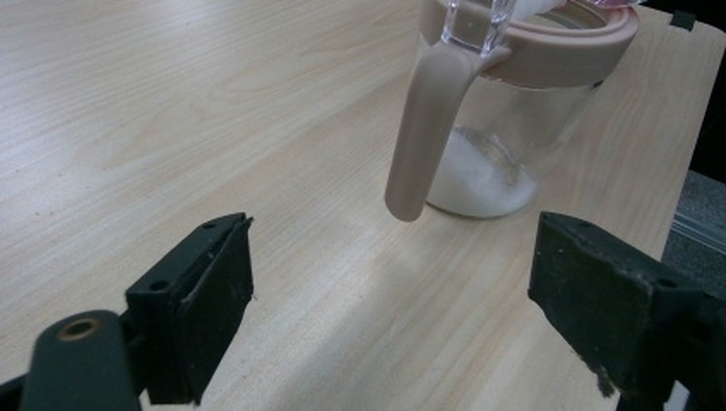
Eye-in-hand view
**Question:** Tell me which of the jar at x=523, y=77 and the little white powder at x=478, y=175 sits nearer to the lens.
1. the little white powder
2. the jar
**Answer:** 2

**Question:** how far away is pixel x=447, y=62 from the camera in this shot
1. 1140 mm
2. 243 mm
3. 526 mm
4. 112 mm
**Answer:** 4

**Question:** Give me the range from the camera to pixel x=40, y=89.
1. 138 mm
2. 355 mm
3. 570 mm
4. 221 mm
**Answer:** 4

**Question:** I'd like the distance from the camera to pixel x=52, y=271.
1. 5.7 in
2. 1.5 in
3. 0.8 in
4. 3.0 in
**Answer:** 1

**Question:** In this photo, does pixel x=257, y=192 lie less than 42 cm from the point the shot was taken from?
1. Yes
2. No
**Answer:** 1

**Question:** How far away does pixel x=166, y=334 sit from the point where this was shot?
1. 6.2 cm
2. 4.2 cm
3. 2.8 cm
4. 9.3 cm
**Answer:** 1

